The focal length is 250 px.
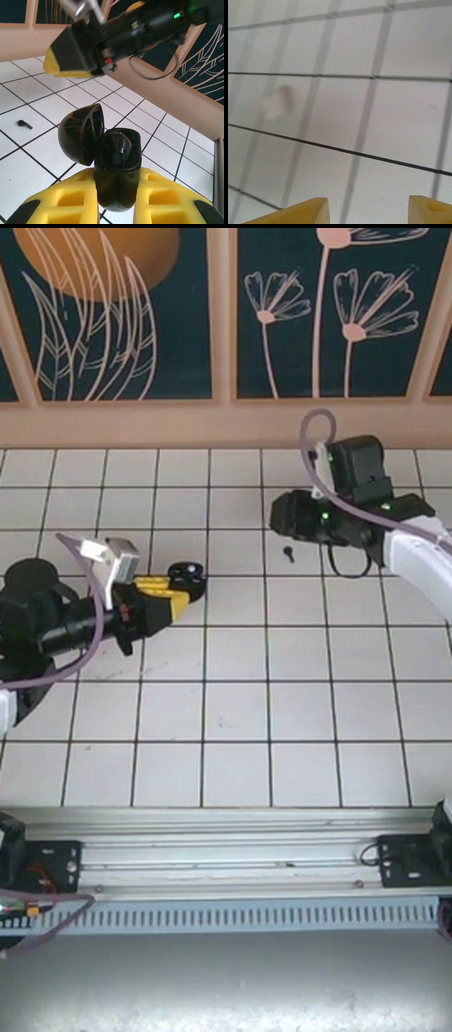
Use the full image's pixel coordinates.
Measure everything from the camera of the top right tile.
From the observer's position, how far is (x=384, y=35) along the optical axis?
1.082 ft

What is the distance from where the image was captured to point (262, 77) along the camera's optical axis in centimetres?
45.7

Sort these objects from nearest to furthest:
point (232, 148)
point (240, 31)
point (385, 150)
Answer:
point (385, 150) → point (232, 148) → point (240, 31)

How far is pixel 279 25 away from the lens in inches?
18.47

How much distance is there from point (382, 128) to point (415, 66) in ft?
0.274

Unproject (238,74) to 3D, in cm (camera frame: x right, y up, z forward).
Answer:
(-19.6, 7.2, 50.2)

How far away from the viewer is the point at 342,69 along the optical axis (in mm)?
357

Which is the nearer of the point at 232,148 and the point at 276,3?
the point at 232,148

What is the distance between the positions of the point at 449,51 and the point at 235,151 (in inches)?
14.86

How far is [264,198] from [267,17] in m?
0.334

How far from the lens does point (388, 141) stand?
28.7 centimetres

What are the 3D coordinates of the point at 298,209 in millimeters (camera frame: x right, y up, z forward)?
(-13, -31, 80)

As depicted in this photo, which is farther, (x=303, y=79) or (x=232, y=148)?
(x=232, y=148)

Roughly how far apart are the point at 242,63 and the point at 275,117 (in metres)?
0.165

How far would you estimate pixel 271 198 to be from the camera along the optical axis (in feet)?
1.213

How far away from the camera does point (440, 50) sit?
279mm

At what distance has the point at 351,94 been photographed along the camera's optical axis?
335mm
